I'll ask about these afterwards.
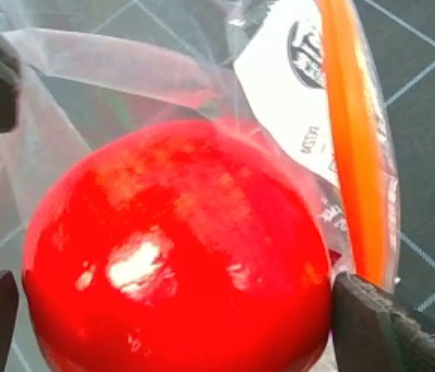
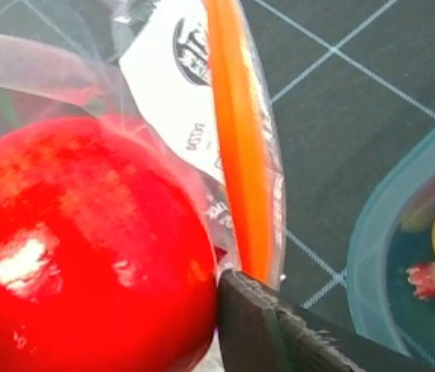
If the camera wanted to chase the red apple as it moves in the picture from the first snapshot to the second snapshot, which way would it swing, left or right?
left
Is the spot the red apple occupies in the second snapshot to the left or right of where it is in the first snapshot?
left
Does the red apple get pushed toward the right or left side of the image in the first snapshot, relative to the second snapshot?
right
